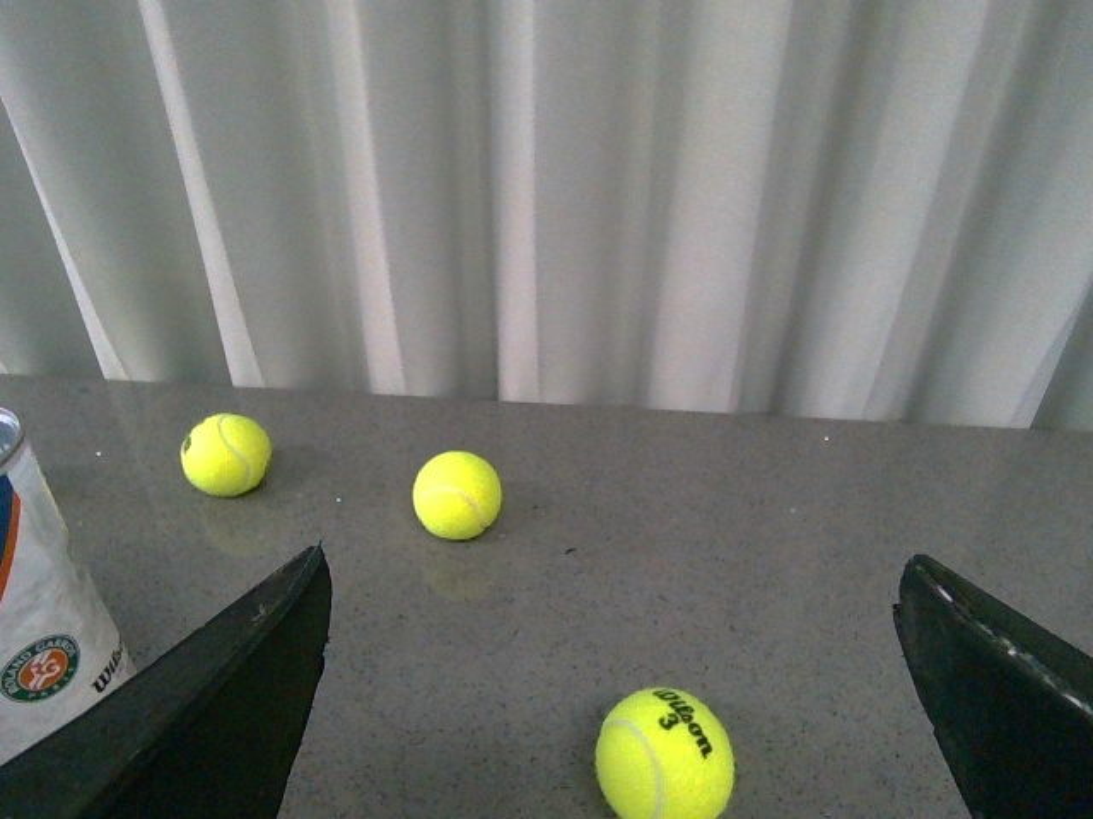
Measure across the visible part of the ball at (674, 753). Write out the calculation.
True size ≈ 6.6 cm
Endpoints: (596, 753), (731, 753)
Size in the image = 731 - 596 = 135 px
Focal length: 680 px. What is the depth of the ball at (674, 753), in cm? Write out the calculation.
Depth = focal length × true size / size in the image = 680 × 6.6 / 135 = 33.2 cm
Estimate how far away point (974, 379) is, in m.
0.706
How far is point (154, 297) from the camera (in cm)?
72.8
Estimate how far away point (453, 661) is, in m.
0.432
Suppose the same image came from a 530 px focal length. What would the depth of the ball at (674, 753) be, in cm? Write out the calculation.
Depth = focal length × true size / size in the image = 530 × 6.6 / 135 = 25.9 cm
